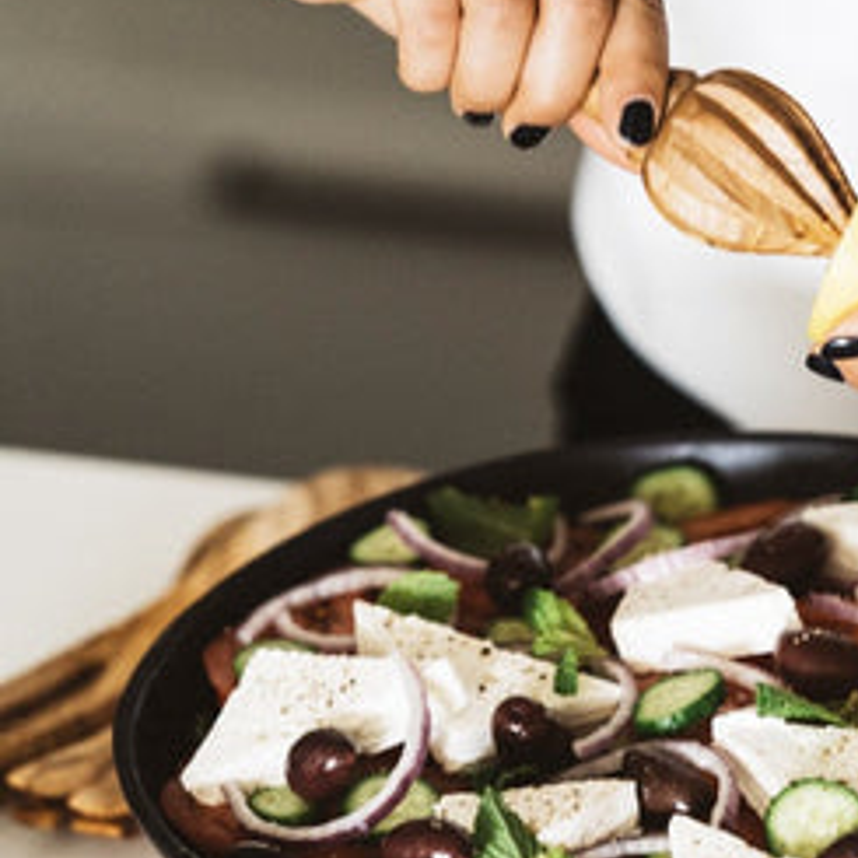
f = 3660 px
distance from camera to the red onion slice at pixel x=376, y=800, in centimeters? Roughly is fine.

96

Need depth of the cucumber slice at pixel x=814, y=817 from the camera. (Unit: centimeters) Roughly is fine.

93

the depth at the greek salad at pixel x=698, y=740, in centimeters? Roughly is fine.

98

